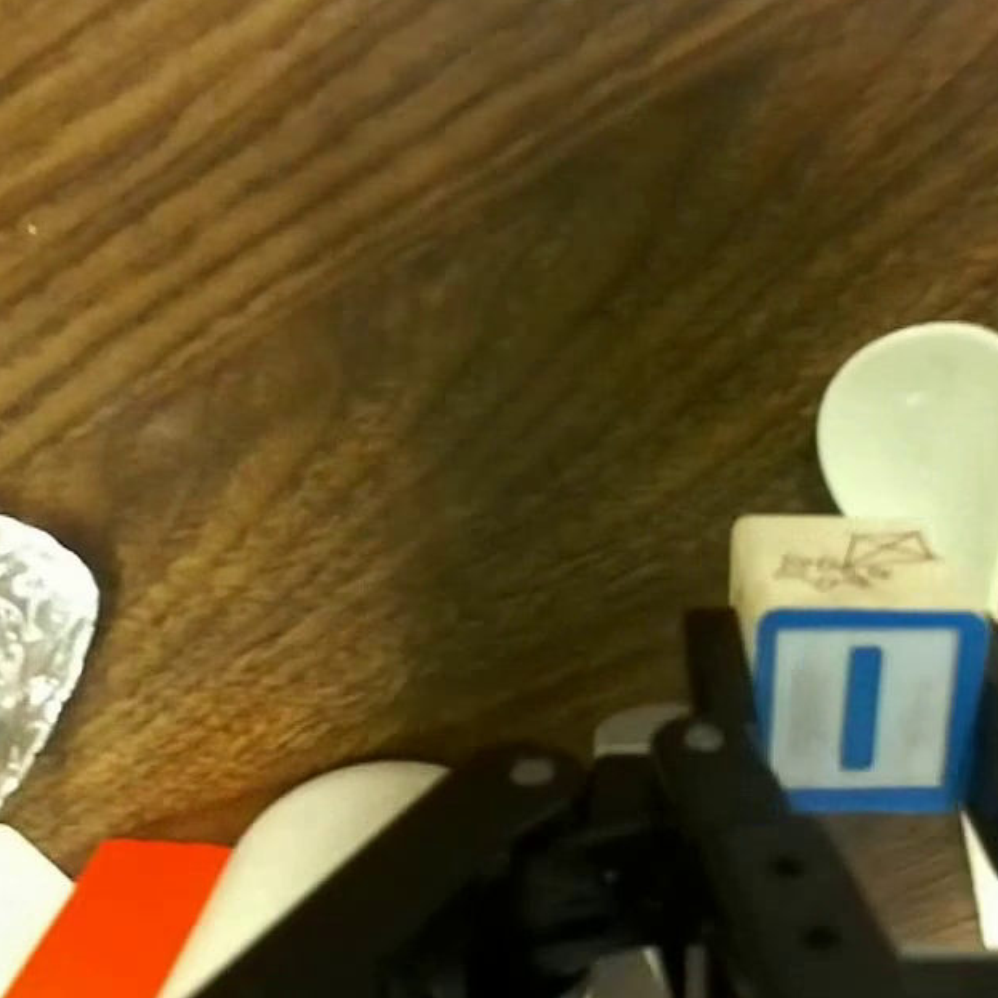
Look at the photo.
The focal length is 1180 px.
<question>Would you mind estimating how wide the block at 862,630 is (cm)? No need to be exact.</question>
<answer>Something like 3 centimetres.</answer>
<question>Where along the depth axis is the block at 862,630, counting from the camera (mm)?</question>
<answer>About 146 millimetres from the camera.</answer>
